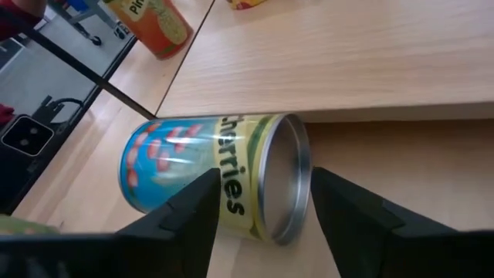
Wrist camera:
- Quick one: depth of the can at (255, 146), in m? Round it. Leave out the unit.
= 0.10
